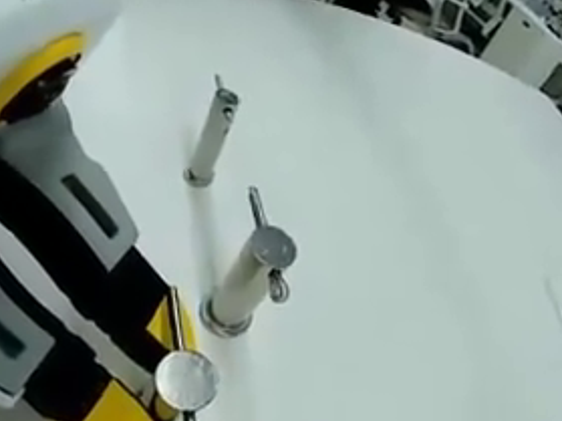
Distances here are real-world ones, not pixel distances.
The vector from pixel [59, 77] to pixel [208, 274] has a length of 6.3 inches.
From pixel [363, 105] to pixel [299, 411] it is 11.6 inches.
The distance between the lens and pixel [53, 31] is 2.4 inches.
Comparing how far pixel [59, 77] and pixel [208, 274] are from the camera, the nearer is pixel [59, 77].
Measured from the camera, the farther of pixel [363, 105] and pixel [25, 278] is pixel [363, 105].
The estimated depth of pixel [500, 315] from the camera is 11.9 inches.
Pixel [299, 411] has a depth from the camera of 7.6 inches.
